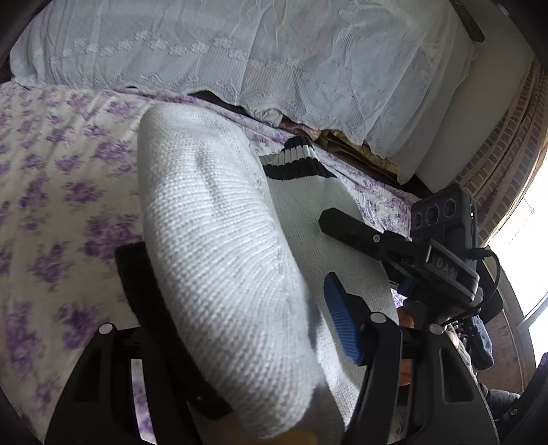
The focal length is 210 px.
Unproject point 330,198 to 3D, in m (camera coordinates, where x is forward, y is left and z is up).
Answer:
(0.169, -0.049, 0.022)

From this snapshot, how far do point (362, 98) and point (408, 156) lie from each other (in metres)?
0.42

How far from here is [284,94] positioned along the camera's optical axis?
54.5 centimetres

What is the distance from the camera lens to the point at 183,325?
0.06 metres

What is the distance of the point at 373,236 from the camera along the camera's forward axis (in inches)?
5.01

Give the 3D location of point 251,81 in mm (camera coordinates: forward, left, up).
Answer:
(510, 56, 418)

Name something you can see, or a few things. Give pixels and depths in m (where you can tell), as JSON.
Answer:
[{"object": "black-and-white striped cuff", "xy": [294, 164], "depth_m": 0.189}, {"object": "brick wall", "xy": [503, 151]}, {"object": "floral bedspread", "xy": [51, 192]}, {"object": "white knit sock", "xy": [219, 246]}]

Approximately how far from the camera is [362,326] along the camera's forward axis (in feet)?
0.26

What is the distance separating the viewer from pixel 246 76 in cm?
49.7

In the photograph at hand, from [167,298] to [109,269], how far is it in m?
0.16

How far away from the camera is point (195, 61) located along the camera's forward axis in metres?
0.42

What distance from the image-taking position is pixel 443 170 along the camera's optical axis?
2.434 ft

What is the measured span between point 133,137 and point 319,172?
323 millimetres

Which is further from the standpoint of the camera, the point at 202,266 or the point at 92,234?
the point at 92,234

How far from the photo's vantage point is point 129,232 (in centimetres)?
19.7

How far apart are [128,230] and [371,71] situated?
0.74m

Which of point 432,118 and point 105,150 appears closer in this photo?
point 105,150

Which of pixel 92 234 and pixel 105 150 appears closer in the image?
pixel 92 234
